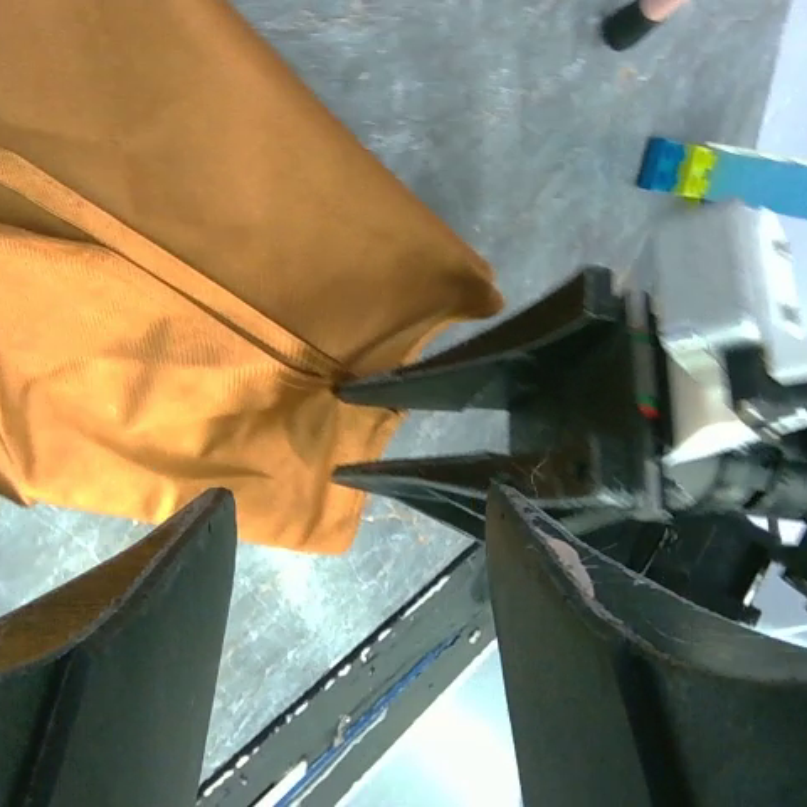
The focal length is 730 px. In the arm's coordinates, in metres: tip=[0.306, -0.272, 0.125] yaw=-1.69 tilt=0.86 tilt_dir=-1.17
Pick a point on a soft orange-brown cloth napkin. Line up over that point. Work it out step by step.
Soft orange-brown cloth napkin: at (89, 256)
Where the gripper would land: (92, 345)
Gap right in the image: about 0.003 m
Gap up in the image: about 0.027 m
Image right, in the arm's axes = (cos(yaw), sin(yaw)) = (cos(-1.69), sin(-1.69)) = (-0.119, -0.993)
Image up, in the arm's axes = (-sin(yaw), cos(yaw)) = (0.993, -0.119)
Move = gap right * image right + gap up * image up = 0.003 * (-0.119, -0.993) + 0.027 * (0.993, -0.119) = (0.026, -0.006) m
New position = tip + move = (0.306, -0.272) + (0.026, -0.006) = (0.332, -0.278) m
Length of the move = sqrt(0.026^2 + (-0.006)^2) = 0.027 m
Lined up before the move (within 0.02 m)? 0.027 >= 0.02, so no
